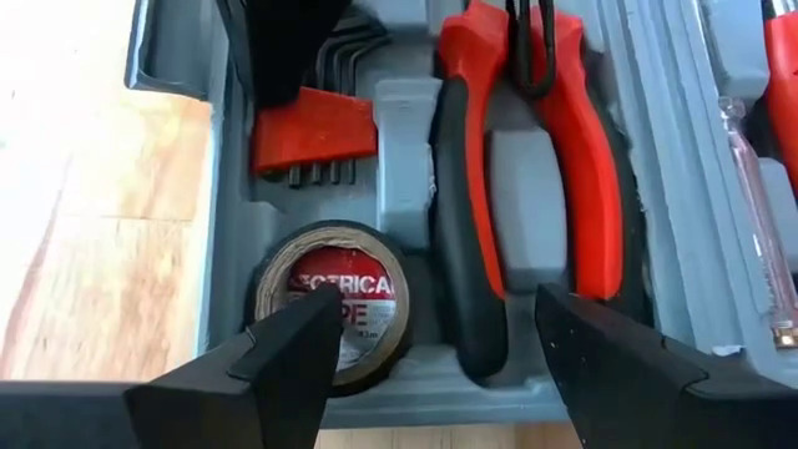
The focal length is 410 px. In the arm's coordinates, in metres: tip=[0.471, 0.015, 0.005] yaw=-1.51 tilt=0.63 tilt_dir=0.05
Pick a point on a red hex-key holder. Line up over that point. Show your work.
Red hex-key holder: at (314, 134)
Going straight down, the gripper lands at: (439, 298)
Error right in the picture ~ -0.034 m
Error up in the picture ~ 0.043 m
Picture right, in the arm's axes = (cos(yaw), sin(yaw)) = (cos(-1.51), sin(-1.51)) = (0.061, -0.998)
Picture up, in the arm's axes = (-sin(yaw), cos(yaw)) = (0.998, 0.061)
Move = error right * picture right + error up * picture up = -0.034 * (0.061, -0.998) + 0.043 * (0.998, 0.061) = (0.041, 0.037) m
Target = tip + move = (0.471, 0.015) + (0.041, 0.037) = (0.512, 0.052) m
Distance to move = sqrt(0.041**2 + 0.037**2) = 0.055 m
Already lined up (within 0.02 m)? 0.055 >= 0.02, so no
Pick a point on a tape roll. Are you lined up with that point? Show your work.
Tape roll: at (338, 297)
Going straight down, the gripper lands at: (439, 298)
Error right in the picture ~ -0.026 m
Error up in the picture ~ 0.000 m
Picture right, in the arm's axes = (cos(yaw), sin(yaw)) = (cos(-1.51), sin(-1.51)) = (0.061, -0.998)
Picture up, in the arm's axes = (-sin(yaw), cos(yaw)) = (0.998, 0.061)
Move = error right * picture right + error up * picture up = -0.026 * (0.061, -0.998) + 0.000 * (0.998, 0.061) = (-0.002, 0.026) m
Target = tip + move = (0.471, 0.015) + (-0.002, 0.026) = (0.469, 0.041) m
Distance to move = sqrt((-0.002)**2 + 0.026**2) = 0.026 m
Lined up (within 0.02 m)? 0.026 >= 0.02, so no
